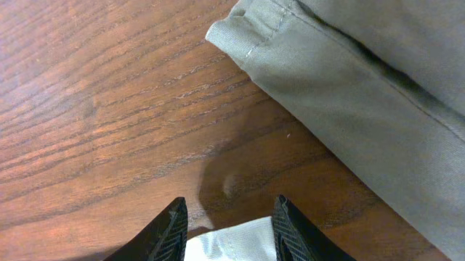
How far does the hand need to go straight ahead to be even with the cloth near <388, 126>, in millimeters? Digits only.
5
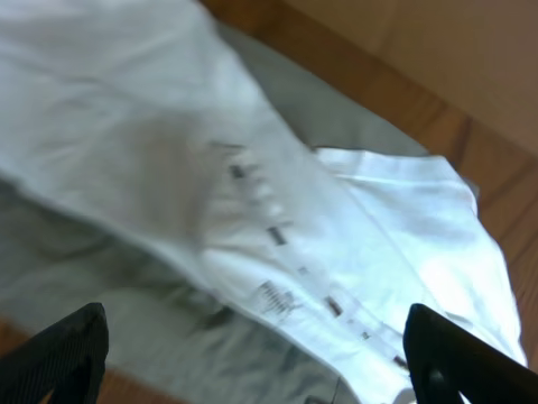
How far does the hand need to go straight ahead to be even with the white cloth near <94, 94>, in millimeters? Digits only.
209
